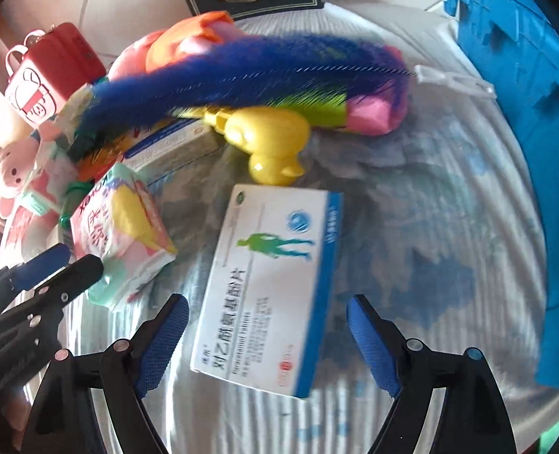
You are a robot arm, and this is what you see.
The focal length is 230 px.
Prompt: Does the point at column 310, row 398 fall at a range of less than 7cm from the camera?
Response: No.

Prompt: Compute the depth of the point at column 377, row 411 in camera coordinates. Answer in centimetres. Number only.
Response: 12.1

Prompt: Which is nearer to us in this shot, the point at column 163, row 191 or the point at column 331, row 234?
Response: point at column 331, row 234

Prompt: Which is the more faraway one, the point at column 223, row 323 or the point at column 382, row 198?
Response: point at column 382, row 198

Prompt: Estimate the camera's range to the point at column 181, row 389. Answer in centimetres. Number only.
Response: 14.7

